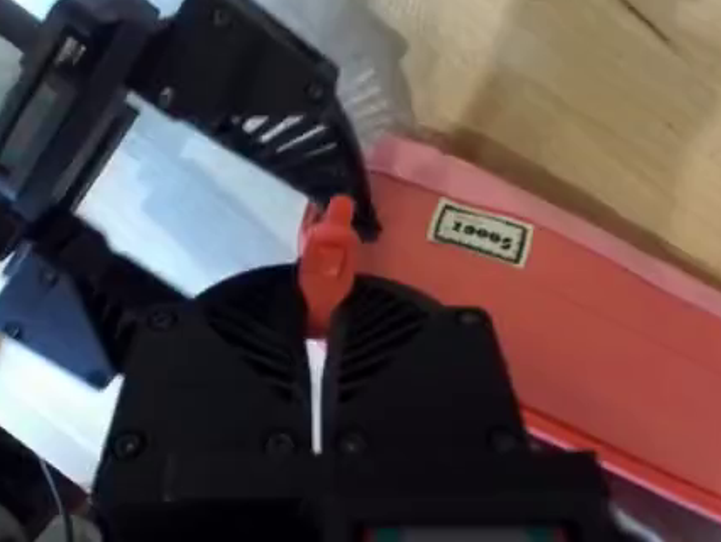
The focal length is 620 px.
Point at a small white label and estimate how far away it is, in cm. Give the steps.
Position in the image: (496, 236)
Endpoints: (433, 218), (529, 247)
Apparent size = √((529 - 433)² + (247 - 218)²) = 100 px
Real size ≈ 3.7 cm
Distance = focal length × real size / apparent size = 620 × 3.7 / 100 = 22.9 cm
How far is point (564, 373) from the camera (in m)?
0.222
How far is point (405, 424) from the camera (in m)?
0.117
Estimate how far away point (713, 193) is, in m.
0.256
